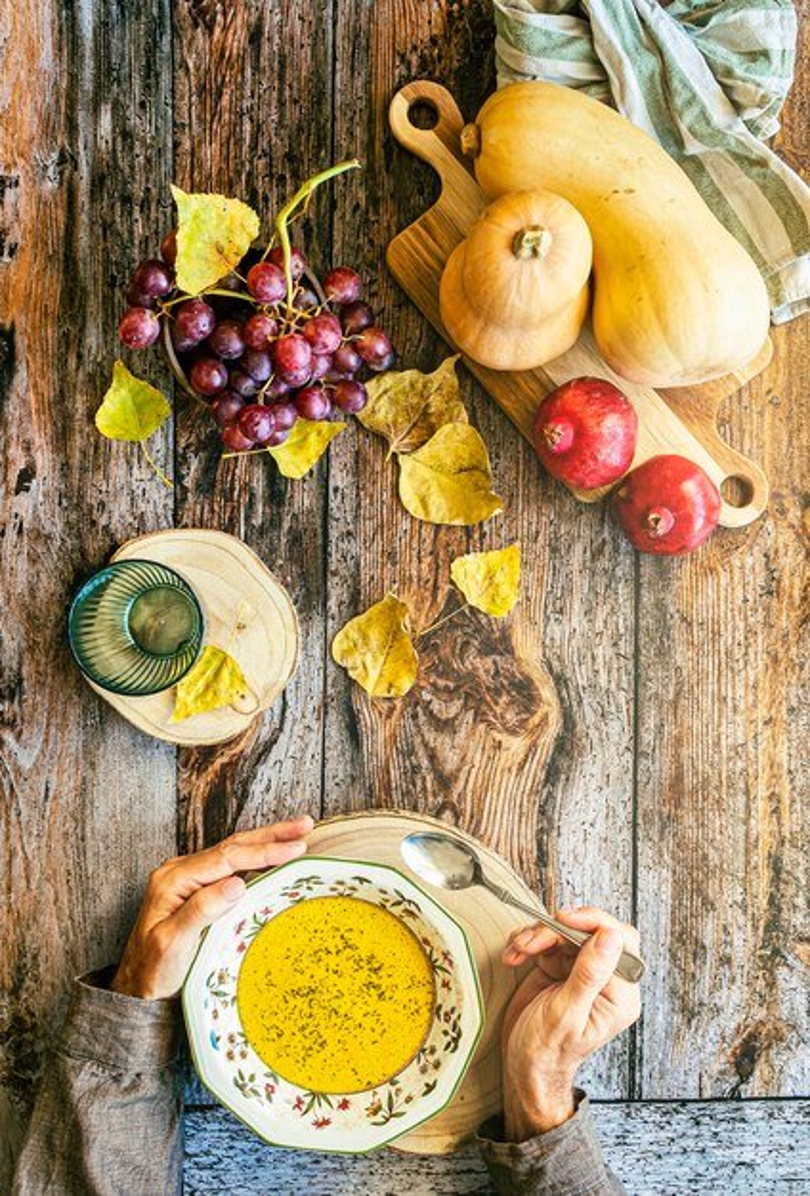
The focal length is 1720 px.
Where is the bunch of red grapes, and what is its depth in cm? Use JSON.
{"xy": [262, 342], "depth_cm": 118.5}
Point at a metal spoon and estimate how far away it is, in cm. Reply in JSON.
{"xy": [470, 872], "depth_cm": 123.3}
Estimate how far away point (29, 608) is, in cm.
128.9
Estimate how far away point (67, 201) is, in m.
1.285
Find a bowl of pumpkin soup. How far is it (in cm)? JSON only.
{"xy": [333, 1005], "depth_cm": 123.9}
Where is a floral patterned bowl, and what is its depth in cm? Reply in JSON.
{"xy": [333, 1109], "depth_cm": 122.8}
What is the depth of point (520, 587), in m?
1.300
